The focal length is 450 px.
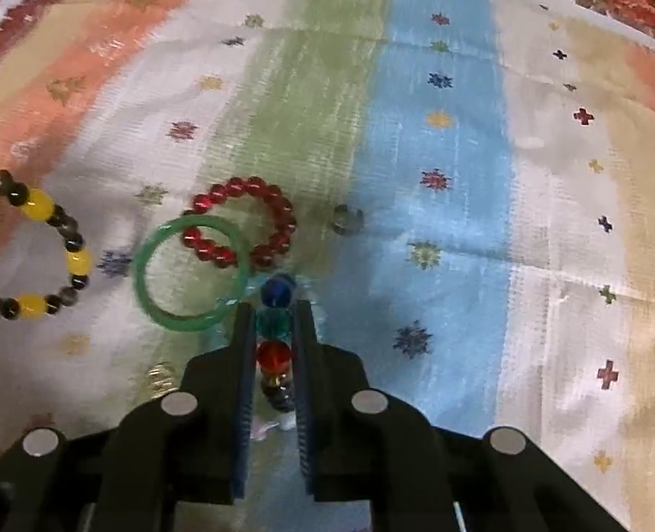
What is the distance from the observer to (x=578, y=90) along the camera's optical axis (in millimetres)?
376

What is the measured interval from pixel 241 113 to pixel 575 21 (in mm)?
451

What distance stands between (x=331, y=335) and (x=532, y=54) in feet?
1.194

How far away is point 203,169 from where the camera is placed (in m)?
0.302

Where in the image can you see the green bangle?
[191,283]

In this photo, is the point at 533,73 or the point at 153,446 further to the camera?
the point at 533,73

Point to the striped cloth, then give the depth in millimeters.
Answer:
[459, 146], 325 millimeters

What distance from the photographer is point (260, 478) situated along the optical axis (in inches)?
8.52

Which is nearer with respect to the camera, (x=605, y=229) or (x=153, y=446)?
(x=153, y=446)

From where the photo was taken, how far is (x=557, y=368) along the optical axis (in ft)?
0.824

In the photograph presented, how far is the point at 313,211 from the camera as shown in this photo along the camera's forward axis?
0.959 feet

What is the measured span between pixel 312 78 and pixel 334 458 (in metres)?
0.337

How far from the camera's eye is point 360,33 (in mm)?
390

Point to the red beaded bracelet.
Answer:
[244,229]

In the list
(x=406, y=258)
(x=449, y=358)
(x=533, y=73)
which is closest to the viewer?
(x=449, y=358)

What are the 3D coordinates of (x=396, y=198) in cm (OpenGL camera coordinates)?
(4.7, 4.5, -30.0)

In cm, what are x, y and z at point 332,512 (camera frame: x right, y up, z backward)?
(0.6, -12.9, -20.8)

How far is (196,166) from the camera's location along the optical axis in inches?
11.92

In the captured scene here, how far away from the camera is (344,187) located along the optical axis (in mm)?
302

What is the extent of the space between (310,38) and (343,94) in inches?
3.41
